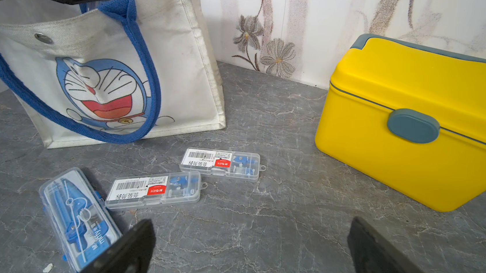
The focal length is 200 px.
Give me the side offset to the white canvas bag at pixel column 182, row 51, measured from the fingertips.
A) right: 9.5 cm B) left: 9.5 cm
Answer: B) left: 9.5 cm
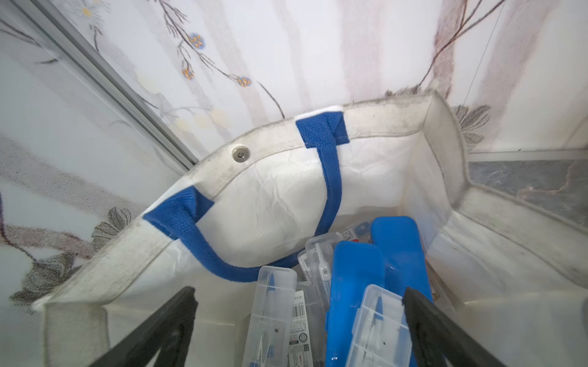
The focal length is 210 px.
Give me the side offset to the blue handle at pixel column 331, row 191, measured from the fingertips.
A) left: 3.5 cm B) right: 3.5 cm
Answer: B) right: 3.5 cm
